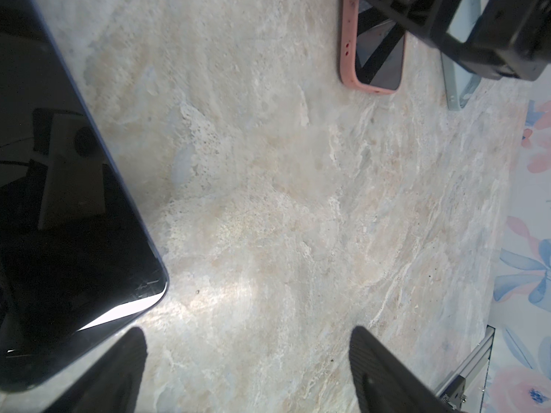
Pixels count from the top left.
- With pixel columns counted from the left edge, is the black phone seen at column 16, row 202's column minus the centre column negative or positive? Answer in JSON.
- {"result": "negative"}
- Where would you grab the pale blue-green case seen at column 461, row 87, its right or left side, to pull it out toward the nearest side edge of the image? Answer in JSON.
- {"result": "right"}
